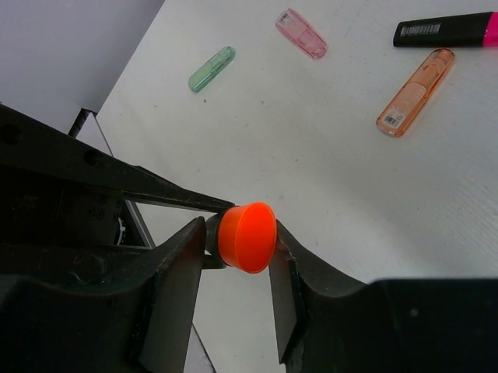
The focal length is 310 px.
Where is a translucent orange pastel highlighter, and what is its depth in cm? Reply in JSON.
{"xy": [401, 110], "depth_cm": 27.5}
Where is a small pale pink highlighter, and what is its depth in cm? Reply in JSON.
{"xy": [292, 26], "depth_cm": 36.0}
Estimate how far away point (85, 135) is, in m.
0.66
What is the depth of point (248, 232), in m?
0.12
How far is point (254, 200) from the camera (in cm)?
37.2
